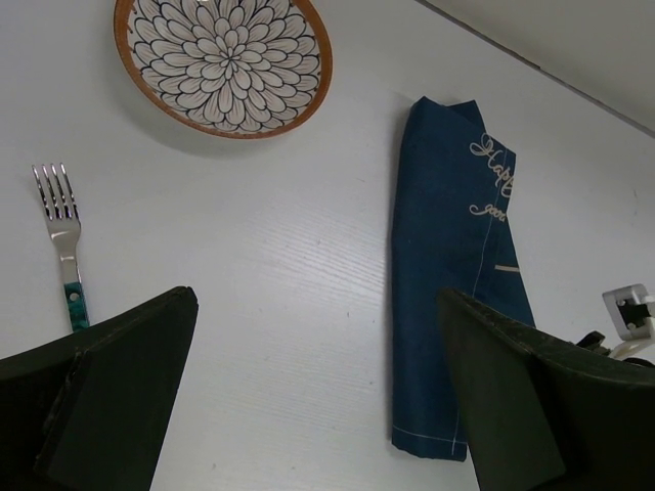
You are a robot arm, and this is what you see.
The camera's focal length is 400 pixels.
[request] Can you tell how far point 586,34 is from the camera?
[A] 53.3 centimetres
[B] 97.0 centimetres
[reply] [A] 53.3 centimetres
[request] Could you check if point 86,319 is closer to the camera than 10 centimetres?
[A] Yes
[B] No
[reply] [B] No
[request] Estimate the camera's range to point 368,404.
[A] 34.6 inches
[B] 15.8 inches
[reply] [B] 15.8 inches
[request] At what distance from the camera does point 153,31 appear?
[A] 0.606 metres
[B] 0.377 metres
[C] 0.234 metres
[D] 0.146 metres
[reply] [B] 0.377 metres
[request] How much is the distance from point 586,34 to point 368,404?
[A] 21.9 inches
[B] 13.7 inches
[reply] [A] 21.9 inches
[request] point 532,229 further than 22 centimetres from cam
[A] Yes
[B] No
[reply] [A] Yes
